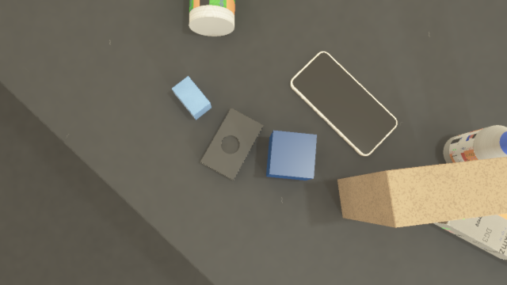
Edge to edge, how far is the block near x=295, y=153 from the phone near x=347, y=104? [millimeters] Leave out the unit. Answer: 36
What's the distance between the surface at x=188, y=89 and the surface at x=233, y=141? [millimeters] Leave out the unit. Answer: 88
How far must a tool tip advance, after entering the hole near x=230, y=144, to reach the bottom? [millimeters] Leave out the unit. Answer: 6
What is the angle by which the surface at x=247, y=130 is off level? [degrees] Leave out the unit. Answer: 0
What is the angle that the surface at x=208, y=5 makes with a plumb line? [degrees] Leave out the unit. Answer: 85
